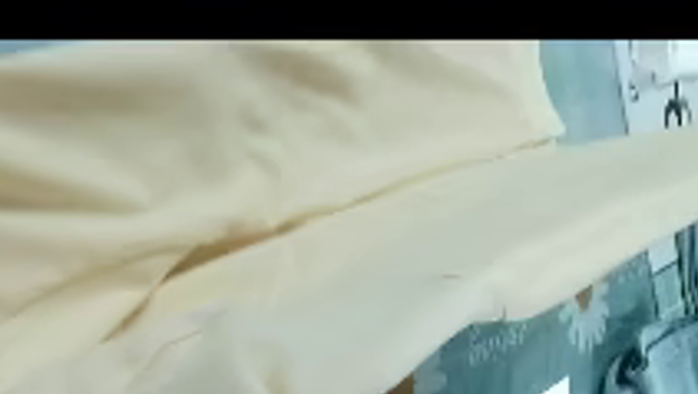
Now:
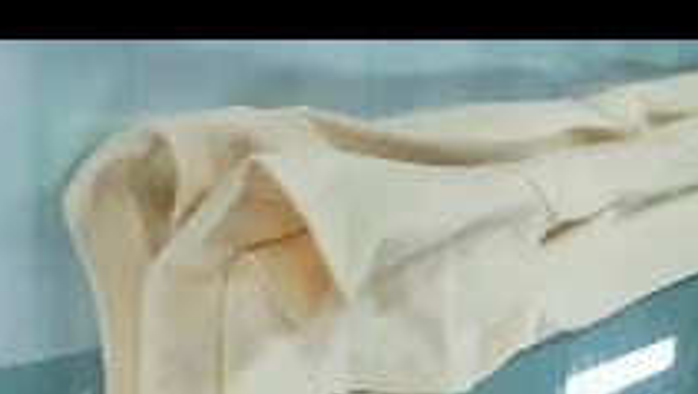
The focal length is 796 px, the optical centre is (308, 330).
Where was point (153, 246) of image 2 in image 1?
out of view
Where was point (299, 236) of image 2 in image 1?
out of view
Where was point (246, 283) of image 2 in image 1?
out of view
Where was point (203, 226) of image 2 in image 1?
out of view
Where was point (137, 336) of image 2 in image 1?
out of view
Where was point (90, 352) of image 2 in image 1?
out of view
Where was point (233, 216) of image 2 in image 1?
out of view
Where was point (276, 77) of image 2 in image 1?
out of view
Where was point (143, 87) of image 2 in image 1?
out of view
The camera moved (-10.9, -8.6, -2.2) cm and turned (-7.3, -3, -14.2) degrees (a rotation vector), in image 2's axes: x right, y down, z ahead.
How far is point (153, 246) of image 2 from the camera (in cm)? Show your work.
In image 1: out of view, so can't triangulate
Depth ~ 28.3 cm
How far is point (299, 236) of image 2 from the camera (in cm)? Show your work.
In image 1: out of view, so can't triangulate
Depth ~ 29.3 cm
